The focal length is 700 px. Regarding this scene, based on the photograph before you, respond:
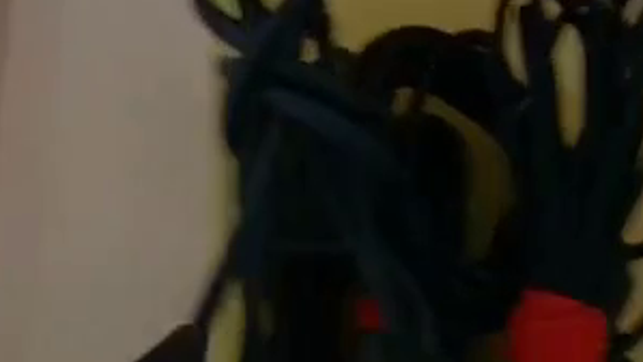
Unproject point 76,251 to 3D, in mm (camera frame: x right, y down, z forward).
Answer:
(-78, 22, 212)

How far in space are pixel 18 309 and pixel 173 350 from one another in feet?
0.46

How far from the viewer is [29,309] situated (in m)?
0.21

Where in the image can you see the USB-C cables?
(551, 175)

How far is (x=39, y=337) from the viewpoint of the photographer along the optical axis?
0.21 m

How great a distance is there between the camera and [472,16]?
0.24m

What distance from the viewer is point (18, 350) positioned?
0.20 meters

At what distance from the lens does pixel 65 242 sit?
212mm

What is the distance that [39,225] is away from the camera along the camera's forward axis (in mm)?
212

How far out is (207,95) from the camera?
0.23 metres

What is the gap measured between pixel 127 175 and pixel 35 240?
0.118 ft

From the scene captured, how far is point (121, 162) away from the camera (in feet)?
0.72

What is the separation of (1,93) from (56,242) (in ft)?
0.17

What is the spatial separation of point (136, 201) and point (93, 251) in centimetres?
2.1

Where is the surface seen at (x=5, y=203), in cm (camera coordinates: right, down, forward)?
(-10.1, 0.7, 21.2)
